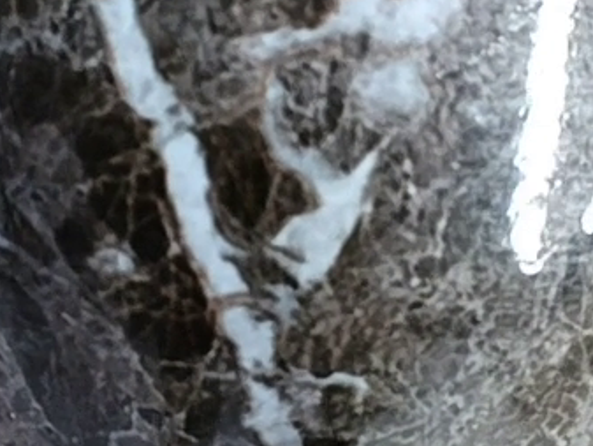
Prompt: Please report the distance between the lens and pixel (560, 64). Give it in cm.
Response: 7.2 centimeters.

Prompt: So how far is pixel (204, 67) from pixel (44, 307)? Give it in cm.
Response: 4.4 centimeters.

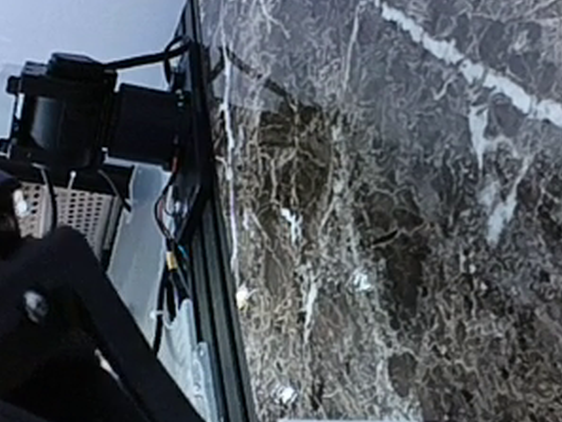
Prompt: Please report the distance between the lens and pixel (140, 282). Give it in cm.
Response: 66.0 centimeters.

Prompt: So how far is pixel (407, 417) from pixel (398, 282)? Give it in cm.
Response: 4.6 centimeters.

